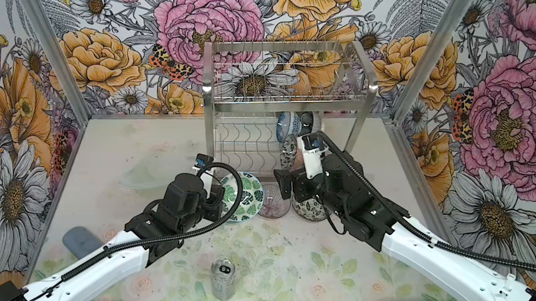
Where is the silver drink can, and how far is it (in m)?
(223, 269), 0.728 m
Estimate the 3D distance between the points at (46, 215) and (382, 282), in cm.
98.7
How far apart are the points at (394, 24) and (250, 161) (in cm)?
60.7
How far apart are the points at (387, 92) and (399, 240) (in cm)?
83.0
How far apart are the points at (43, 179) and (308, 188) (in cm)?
78.8
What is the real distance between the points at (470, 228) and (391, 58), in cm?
56.7
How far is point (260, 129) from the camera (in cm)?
114.2
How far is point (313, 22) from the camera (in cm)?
99.0
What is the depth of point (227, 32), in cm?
100.7
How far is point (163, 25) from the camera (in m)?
0.987
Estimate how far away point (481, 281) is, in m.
0.447
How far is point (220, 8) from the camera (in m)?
0.955
